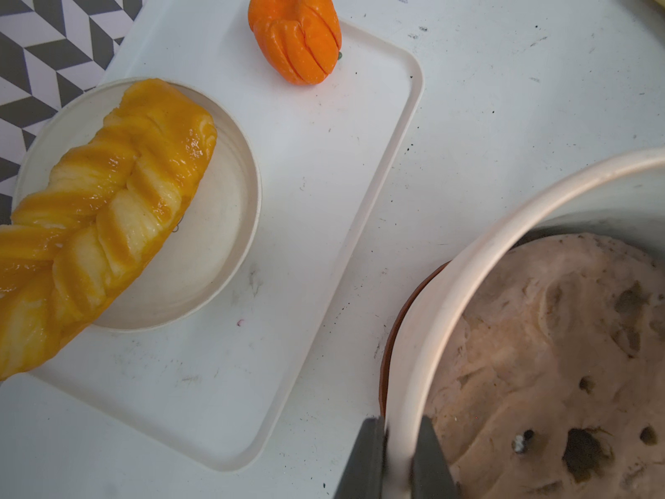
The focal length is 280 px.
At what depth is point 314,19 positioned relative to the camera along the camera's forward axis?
0.223m

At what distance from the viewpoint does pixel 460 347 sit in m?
0.107

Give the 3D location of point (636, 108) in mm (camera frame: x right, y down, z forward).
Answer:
(271, -119, 219)

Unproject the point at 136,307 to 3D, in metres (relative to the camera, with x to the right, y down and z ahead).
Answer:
(-0.146, 0.042, 0.232)

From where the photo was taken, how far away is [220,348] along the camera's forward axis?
0.756 ft

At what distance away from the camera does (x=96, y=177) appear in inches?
8.32

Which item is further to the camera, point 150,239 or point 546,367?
point 150,239

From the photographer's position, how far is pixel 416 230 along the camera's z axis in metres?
0.222

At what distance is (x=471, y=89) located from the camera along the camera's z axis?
0.781ft

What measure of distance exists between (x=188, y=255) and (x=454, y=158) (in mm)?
232

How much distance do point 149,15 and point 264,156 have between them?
6.73 inches

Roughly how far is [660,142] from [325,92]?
0.982 feet

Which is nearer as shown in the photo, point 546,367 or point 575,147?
point 546,367

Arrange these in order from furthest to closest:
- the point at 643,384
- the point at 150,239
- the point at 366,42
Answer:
the point at 366,42 → the point at 150,239 → the point at 643,384

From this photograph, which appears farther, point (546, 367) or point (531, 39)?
point (531, 39)

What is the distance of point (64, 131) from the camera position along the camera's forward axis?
0.835 feet

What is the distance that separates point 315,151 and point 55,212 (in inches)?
6.94

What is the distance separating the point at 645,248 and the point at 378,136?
0.184 m

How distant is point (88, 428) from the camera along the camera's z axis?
24.1 cm

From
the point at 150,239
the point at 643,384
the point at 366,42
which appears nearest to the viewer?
the point at 643,384

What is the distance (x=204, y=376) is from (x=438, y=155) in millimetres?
252

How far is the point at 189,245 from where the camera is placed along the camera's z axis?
9.57 inches

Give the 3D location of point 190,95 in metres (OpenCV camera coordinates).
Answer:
(-0.107, -0.111, 0.236)
